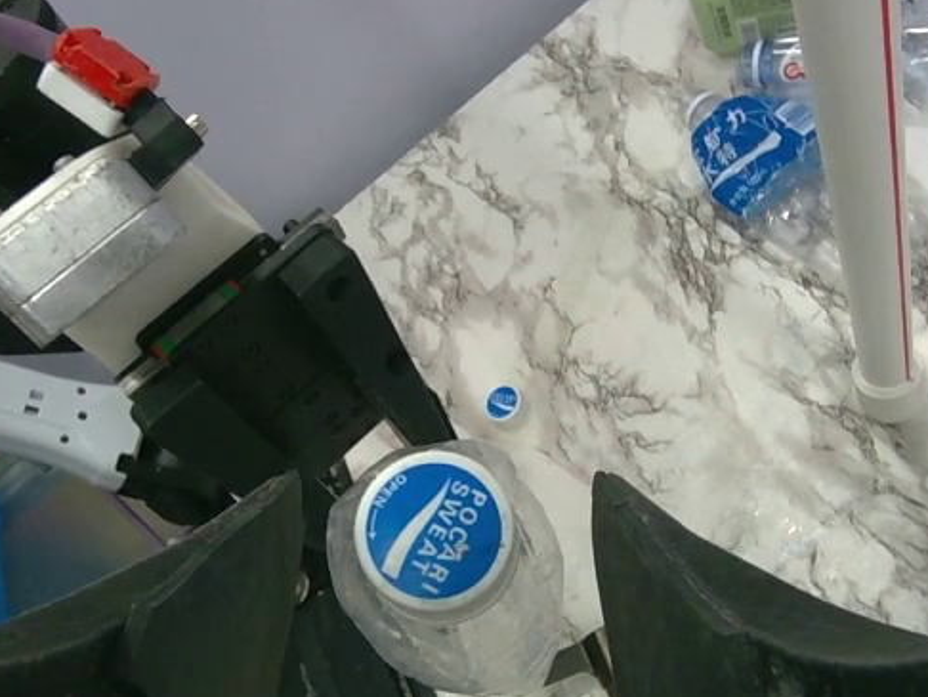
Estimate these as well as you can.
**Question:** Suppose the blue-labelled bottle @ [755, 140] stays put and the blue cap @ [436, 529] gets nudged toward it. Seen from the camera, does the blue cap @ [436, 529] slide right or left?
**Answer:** right

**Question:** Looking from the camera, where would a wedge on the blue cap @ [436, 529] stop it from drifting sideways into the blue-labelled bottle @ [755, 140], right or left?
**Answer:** right

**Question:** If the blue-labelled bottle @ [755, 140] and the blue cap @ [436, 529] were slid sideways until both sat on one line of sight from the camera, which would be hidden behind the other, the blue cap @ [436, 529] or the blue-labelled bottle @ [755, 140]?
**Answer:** the blue-labelled bottle

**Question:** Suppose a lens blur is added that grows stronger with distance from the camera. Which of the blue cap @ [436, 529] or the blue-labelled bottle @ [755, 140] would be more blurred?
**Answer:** the blue-labelled bottle

